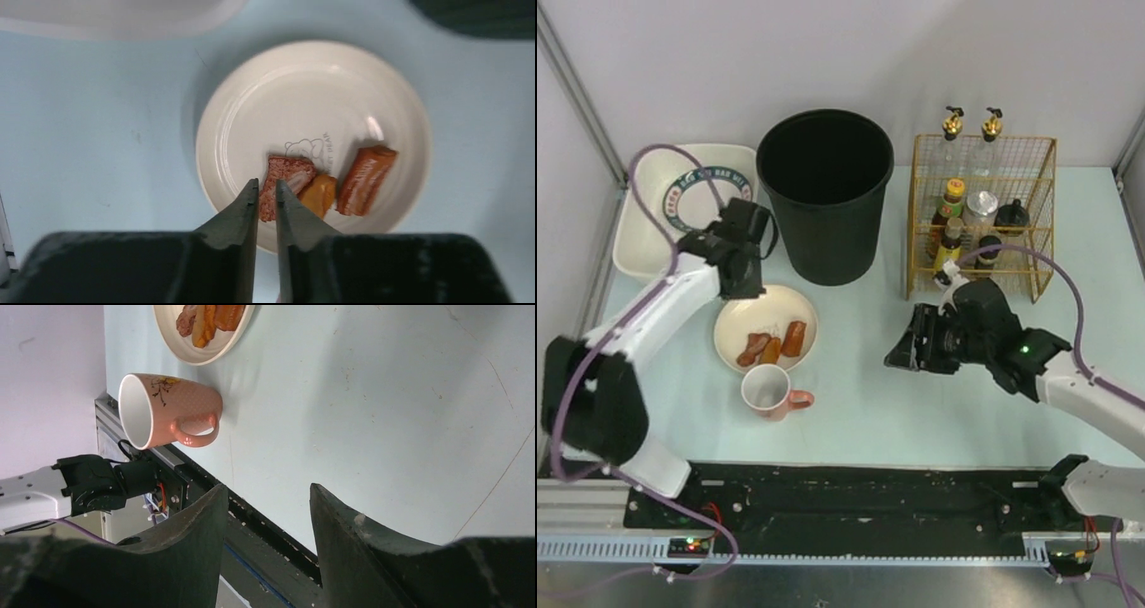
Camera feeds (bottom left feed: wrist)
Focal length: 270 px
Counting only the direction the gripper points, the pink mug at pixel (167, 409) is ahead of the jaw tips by 13.4cm.
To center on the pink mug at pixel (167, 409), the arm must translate left.
